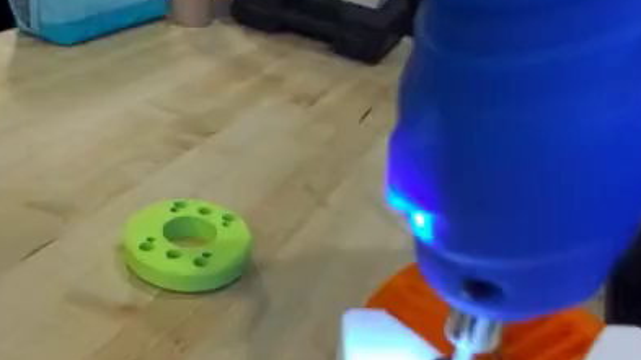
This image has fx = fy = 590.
**check: width of the lime-green disc < 52 mm?**
no

**Please report the distance between the lens and the lime-green disc. Report lengths in millimeters. Tell me briefly.**
Around 436 mm.

